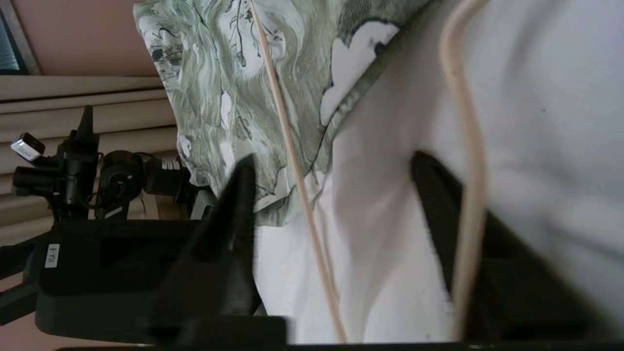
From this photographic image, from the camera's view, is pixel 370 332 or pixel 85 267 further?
pixel 85 267

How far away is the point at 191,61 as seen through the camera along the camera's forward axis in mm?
380

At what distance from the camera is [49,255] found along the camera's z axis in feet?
1.190

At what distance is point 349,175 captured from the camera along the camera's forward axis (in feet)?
0.374

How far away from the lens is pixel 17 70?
1.036m

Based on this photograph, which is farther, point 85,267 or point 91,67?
point 91,67

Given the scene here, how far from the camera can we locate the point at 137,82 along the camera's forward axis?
46.33 inches

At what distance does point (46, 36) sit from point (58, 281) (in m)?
1.075

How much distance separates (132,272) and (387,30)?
1.395 feet

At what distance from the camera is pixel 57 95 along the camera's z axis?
3.393ft

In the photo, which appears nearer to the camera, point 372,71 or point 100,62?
point 372,71

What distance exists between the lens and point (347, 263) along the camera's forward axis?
0.129 meters

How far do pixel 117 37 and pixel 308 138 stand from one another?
1281 mm

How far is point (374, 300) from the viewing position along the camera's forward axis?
12.0 cm

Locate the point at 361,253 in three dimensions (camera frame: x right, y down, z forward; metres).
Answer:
(0.019, 0.031, 0.121)

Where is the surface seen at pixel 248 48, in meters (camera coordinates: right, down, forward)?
(-0.038, -0.075, 0.185)

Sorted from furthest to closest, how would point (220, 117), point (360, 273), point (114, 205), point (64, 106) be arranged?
point (64, 106)
point (114, 205)
point (220, 117)
point (360, 273)

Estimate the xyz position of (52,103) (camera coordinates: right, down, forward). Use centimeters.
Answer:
(-86.9, -23.8, 102.9)

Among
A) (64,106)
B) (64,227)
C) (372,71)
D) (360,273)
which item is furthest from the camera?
(64,106)

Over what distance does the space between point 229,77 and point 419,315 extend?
21.1 centimetres

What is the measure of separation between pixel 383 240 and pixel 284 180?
81mm

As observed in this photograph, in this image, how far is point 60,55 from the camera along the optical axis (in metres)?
1.060

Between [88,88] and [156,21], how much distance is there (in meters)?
0.829
